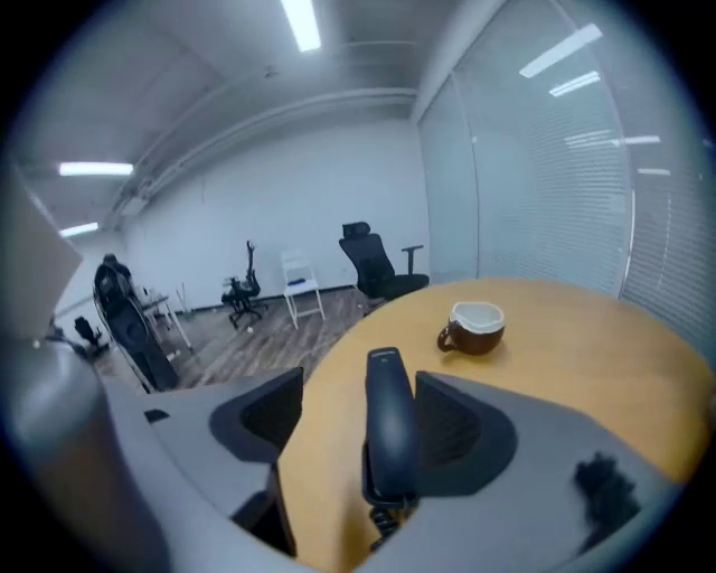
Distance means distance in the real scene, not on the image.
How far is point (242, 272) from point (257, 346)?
5.579 feet

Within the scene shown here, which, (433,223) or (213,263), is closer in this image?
(433,223)

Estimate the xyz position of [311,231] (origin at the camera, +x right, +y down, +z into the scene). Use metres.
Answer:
(-0.766, -0.862, 2.487)

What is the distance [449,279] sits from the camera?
187.0cm

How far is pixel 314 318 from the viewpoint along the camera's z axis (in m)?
2.050

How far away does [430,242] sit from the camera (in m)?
2.270

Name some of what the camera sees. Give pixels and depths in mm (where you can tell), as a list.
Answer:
- black telephone handset (388, 432)
- brown cup (473, 328): 230 mm

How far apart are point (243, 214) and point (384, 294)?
268.6 cm

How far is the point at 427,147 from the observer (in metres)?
1.656

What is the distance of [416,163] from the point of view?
2.016m

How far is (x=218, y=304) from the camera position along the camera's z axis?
2.818m

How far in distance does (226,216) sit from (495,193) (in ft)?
11.853

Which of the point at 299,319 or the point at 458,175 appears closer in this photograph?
the point at 458,175

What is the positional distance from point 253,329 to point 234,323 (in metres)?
0.450

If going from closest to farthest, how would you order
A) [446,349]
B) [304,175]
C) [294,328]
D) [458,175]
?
[446,349]
[458,175]
[294,328]
[304,175]

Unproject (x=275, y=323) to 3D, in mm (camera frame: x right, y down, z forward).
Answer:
(-1108, 489, 2030)

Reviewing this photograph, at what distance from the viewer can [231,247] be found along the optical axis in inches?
98.33

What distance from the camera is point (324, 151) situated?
2.111m
